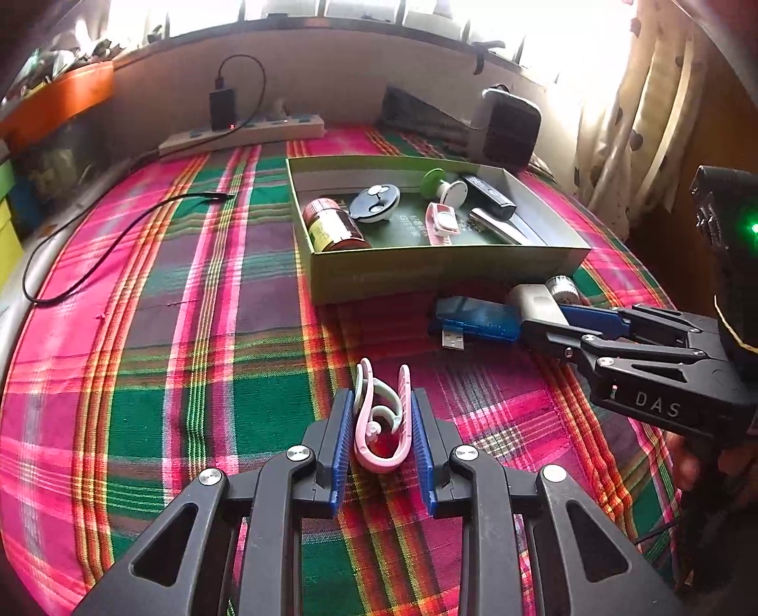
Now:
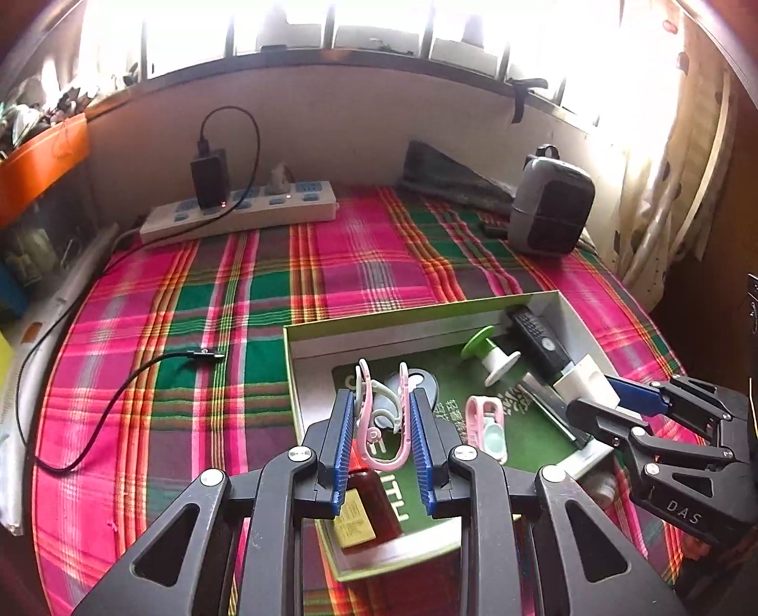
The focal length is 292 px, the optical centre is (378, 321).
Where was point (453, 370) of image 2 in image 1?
[415, 203]
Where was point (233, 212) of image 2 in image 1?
[241, 129]
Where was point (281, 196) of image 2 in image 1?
[280, 121]
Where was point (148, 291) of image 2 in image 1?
[168, 178]
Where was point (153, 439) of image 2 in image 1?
[164, 245]
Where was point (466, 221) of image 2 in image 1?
[432, 144]
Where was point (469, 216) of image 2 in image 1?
[435, 142]
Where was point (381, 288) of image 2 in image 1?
hidden
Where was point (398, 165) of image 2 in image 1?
[376, 107]
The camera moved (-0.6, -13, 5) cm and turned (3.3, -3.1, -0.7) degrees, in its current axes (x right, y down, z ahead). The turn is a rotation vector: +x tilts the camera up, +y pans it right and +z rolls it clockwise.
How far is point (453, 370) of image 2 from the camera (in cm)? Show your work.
Match in image 1: (415, 203)
Lens distortion: too large to triangulate
Depth by eye ≈ 20.8 cm
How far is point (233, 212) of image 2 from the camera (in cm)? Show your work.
Match in image 1: (241, 129)
Lens distortion: too large to triangulate
Depth by eye ≈ 29.4 cm
